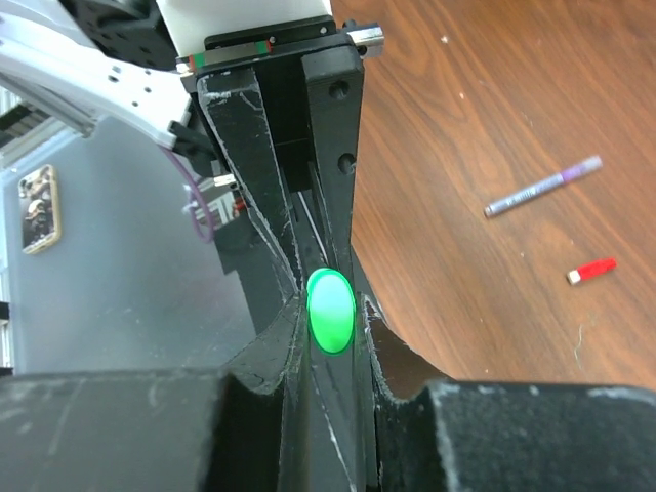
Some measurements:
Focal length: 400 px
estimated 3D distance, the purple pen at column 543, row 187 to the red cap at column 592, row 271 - 9.6 cm
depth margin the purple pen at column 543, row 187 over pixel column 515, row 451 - 37.8 cm
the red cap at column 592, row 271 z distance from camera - 37.1 cm
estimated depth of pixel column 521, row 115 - 44.5 cm
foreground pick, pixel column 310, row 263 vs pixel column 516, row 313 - pixel column 310, row 263
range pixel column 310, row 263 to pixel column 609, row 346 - 32.1 cm
